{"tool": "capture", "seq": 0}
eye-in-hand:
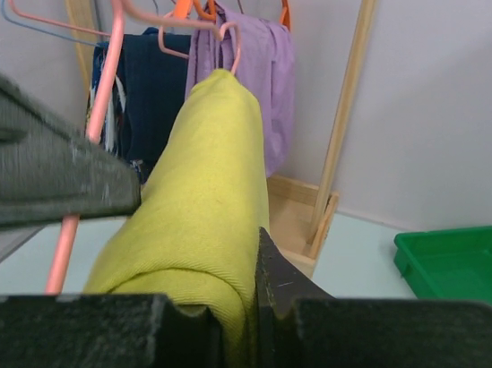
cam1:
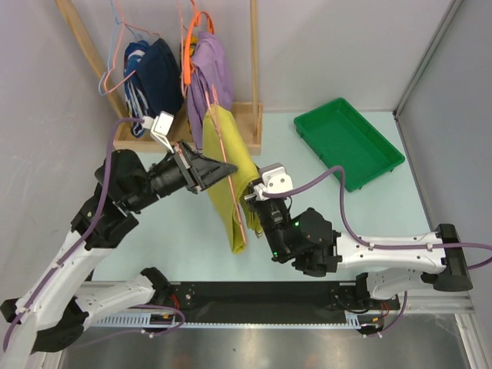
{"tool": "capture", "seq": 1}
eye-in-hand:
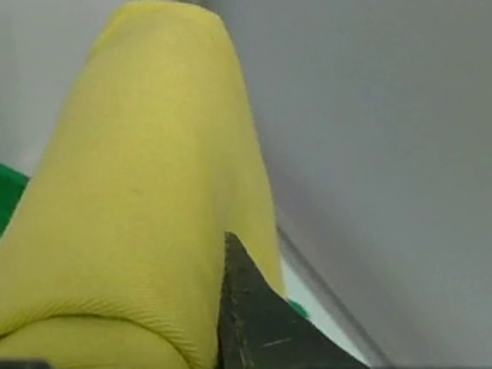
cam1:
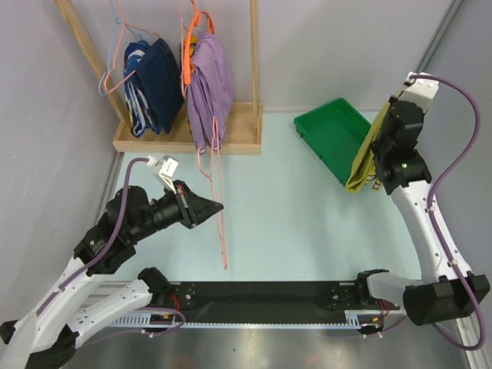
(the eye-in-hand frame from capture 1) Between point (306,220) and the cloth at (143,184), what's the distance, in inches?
22.4 inches
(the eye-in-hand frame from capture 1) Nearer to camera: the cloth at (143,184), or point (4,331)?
Point (4,331)
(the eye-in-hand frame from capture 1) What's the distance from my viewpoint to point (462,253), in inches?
20.5 inches
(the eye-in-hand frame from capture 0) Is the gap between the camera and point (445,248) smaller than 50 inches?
Yes
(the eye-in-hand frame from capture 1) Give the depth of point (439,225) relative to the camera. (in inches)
20.8 inches
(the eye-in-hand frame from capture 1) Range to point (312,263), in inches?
25.6 inches
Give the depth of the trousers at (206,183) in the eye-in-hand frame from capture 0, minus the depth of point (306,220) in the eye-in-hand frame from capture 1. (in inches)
-21.8 inches
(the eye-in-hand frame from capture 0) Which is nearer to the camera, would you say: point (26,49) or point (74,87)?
Point (26,49)
